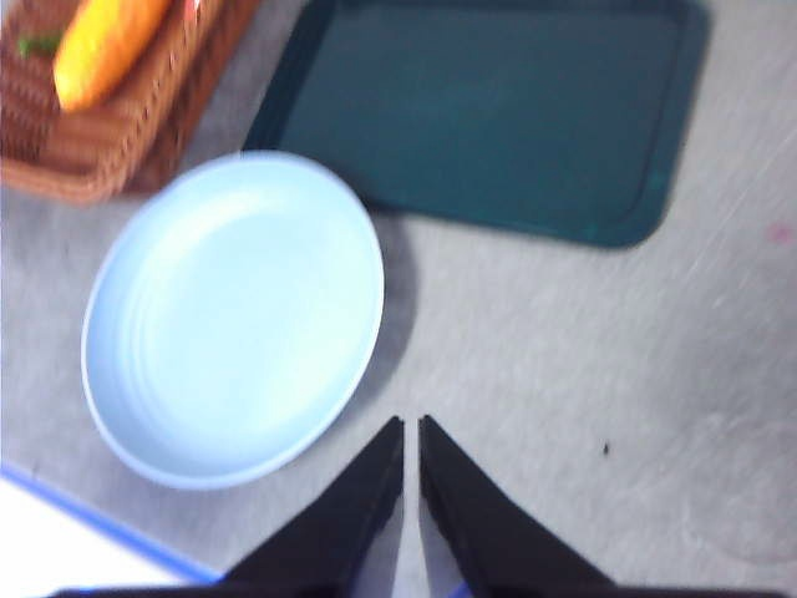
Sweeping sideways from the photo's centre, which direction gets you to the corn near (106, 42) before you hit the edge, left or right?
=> Left
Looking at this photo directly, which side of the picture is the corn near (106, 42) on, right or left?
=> Left
